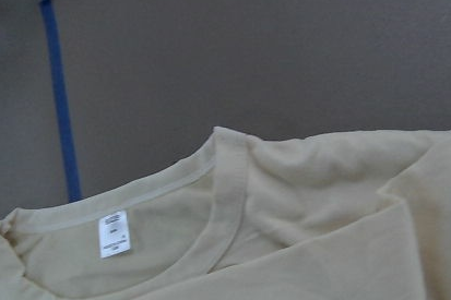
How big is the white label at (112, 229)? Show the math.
Real size ≈ 2.5 cm
Edges: (111, 214), (116, 254)
Size in the image = √((116 − 111)² + (254 − 214)²) = 40 px
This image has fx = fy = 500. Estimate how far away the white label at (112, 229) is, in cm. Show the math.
Depth = focal length × real size ÷ size in the image = 500 × 2.5 ÷ 40 = 31.2 cm
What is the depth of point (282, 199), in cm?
27.7
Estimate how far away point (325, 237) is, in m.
0.26
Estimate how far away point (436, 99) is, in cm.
26.6
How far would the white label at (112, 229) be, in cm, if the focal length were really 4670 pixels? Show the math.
Depth = focal length × real size ÷ size in the image = 4670 × 2.5 ÷ 40 = 291.9 cm
